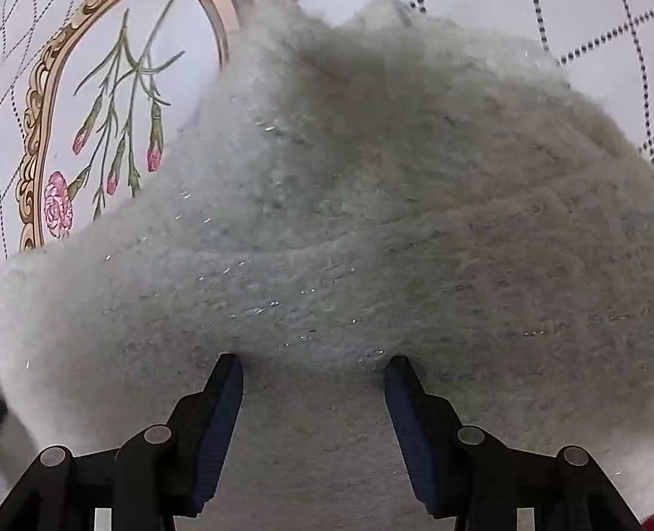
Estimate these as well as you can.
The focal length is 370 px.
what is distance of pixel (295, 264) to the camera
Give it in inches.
4.8 inches.

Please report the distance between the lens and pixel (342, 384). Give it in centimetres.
12.1 centimetres.

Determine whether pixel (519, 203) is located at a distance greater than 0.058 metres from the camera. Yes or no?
Yes.

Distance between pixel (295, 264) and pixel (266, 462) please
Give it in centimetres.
7.8 centimetres.

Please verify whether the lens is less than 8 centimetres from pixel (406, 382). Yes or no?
No.

